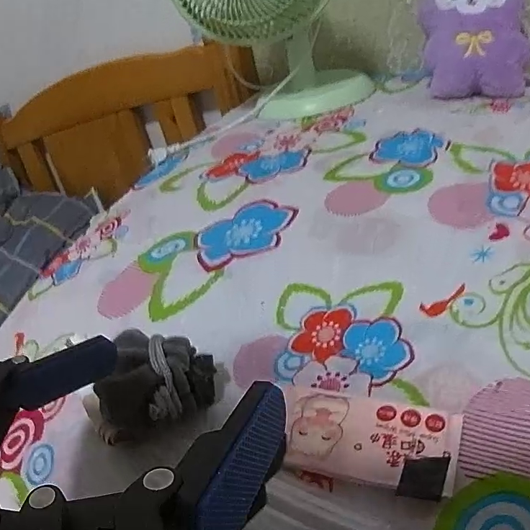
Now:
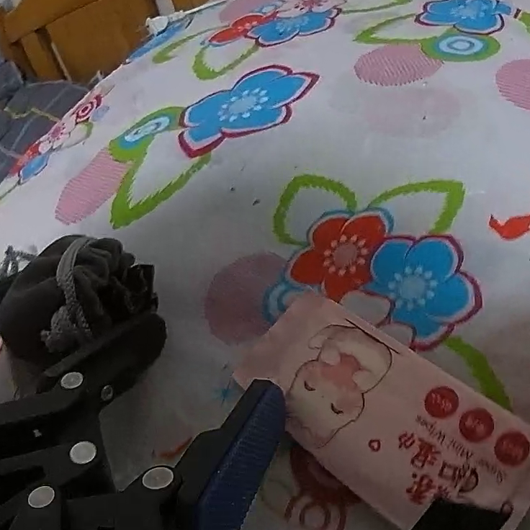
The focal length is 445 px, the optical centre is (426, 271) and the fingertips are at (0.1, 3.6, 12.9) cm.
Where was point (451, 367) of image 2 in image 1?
[392, 396]
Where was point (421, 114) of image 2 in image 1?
[374, 237]
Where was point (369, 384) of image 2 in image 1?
[340, 419]
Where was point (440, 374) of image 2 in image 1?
[383, 402]
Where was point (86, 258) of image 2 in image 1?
[171, 351]
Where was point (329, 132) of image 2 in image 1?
[310, 254]
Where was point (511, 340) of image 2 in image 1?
[434, 375]
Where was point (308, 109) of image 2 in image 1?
[293, 237]
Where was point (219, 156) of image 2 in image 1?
[231, 271]
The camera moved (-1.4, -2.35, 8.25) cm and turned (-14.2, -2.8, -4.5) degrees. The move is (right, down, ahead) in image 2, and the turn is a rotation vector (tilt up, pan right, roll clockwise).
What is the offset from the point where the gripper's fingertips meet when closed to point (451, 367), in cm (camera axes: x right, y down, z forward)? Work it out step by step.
In image 1: (392, 396)
Lens distortion: small
Without the rotation = (392, 396) rotated by (14.2, 2.8, 4.5) degrees = (410, 280)
Shift in y = 280 - 367 = -87 px
Pixels from centre = 280 - 271 = 9 px
Depth = (focal length * move down - pixels from centre * move ahead) / shift = (445 * (-2.35) - 9 * 8.25) / (-87) = (-1045.75 - 74.25) / (-87) = -1120 / (-87) = 12.9 cm
Right of the camera = (x - centre x) * depth / focal length = (451 - 426) * 12.9 / 445 = 0.7 cm
Down from the camera = (y - centre y) * depth / focal length = (367 - 271) * 12.9 / 445 = 2.8 cm
Offset = (right, down, depth) - fingertips = (0.7, 2.8, 12.9) - (0.1, 3.6, 12.9) = (0.6, -0.8, 0.0) cm
Is that point where the fingertips would close? yes
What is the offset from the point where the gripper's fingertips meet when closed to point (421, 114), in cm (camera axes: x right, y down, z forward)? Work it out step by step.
In image 1: (374, 237)
Lens distortion: small
Without the rotation = (374, 237) rotated by (14.2, 2.8, 4.5) degrees = (401, 119)
Shift in x = 401 - 421 = -20 px
Pixels from centre = 401 - 426 = -25 px
Depth = (focal length * move right - pixels from centre * move ahead) / shift = (445 * (-1.4) - (-25) * 8.25) / (-20) = (-623 - (-206.25)) / (-20) = -416.75 / (-20) = 20.8 cm
Right of the camera ~ -0.2 cm
Down from the camera ~ -7.7 cm
Offset = (right, down, depth) - fingertips = (-0.2, -7.7, 20.8) - (0.1, 3.6, 12.9) = (-0.3, -11.3, 7.9) cm
Is that point where the fingertips would close? no
